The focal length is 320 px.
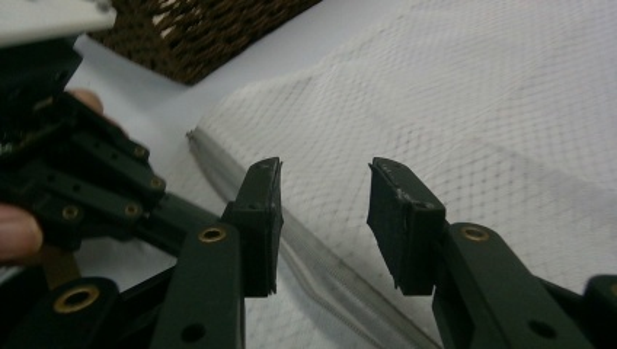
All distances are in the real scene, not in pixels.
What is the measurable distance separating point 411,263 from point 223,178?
0.15m

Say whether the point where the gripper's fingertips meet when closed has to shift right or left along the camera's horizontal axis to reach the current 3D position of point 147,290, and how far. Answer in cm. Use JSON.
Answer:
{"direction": "left", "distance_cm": 4.2}

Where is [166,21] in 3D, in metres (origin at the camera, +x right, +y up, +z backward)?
(-0.109, 0.119, -0.244)

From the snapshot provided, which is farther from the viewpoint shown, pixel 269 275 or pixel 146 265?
pixel 146 265

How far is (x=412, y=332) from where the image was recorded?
0.10 metres

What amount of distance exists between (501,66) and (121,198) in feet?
0.79

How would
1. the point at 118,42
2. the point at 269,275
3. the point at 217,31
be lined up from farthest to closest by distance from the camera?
1. the point at 118,42
2. the point at 217,31
3. the point at 269,275

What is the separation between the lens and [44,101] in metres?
0.14

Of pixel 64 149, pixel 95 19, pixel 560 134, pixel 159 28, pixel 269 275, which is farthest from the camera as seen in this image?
pixel 159 28

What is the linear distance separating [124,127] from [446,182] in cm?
25.4

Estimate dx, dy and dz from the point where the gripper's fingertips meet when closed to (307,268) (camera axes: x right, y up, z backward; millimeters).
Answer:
(-9, -38, -38)

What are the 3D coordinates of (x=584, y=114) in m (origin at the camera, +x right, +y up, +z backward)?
(0.152, 0.033, -0.173)

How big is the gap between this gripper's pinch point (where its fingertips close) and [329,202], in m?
0.06

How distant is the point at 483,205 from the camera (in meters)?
0.15

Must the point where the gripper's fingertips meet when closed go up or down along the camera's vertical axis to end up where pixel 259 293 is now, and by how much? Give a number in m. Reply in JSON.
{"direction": "down", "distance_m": 0.022}

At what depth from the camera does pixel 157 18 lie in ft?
0.79

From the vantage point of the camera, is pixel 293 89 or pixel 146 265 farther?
pixel 293 89

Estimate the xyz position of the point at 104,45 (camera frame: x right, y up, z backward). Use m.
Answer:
(-0.239, 0.151, -0.368)

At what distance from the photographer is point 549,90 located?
0.19 meters

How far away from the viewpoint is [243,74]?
10.88 inches

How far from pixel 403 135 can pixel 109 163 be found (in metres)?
0.16

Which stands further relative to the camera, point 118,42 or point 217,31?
point 118,42

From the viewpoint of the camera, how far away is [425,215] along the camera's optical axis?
0.07 meters

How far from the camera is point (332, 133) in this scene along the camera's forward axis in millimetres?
207

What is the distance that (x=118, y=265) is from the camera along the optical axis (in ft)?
0.59

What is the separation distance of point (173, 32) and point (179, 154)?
10.2 cm
